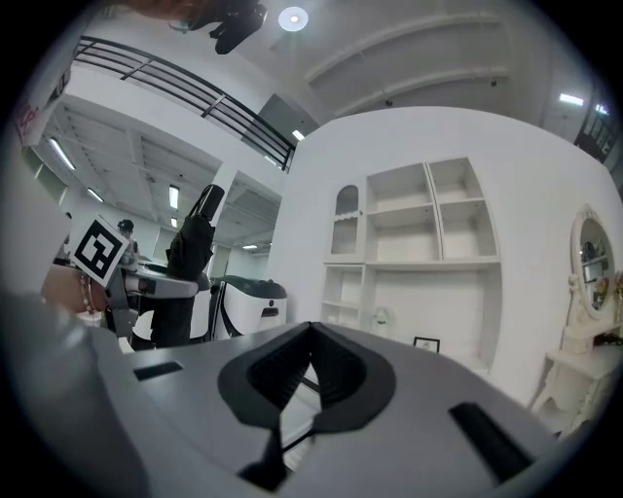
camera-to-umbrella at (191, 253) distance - 19 cm
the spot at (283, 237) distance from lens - 182 cm
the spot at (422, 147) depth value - 93 cm
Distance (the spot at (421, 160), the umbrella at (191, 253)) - 147 cm
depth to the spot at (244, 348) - 7 cm
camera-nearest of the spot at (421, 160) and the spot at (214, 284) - the spot at (421, 160)
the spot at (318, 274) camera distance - 130 cm
